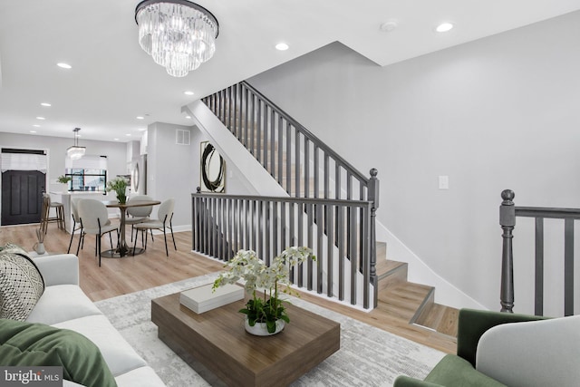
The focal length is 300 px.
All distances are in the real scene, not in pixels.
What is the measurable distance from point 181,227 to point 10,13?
5140 mm

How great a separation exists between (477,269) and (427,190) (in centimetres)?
90

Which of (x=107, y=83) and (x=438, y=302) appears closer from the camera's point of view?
(x=438, y=302)

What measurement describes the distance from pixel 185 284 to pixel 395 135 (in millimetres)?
2881

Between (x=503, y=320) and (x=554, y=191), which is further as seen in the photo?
(x=554, y=191)

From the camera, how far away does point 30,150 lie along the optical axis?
26.7 feet

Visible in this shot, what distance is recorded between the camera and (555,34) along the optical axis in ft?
8.29

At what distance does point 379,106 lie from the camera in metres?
3.59

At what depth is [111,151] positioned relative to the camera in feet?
31.2

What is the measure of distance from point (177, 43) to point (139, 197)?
381 centimetres

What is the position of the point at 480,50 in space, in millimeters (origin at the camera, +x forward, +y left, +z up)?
(2889, -1849, 1388)

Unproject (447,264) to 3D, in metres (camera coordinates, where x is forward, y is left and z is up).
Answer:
(3.08, -1.62, -0.73)

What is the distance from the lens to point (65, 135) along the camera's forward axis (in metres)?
8.28

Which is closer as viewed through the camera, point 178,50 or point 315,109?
point 178,50

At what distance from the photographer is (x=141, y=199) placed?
5340 mm

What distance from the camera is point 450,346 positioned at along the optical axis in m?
1.97

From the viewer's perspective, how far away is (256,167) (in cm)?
384

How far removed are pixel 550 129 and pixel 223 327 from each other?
3.03 metres

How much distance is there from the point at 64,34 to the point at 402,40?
3149 mm

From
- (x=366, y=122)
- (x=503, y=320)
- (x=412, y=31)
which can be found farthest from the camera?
(x=366, y=122)

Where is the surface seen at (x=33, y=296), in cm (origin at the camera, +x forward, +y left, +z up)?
(143, 123, -50)

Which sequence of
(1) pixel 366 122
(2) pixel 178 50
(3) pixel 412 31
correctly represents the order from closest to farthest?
(2) pixel 178 50 < (3) pixel 412 31 < (1) pixel 366 122

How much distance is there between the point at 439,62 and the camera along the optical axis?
3.14 meters
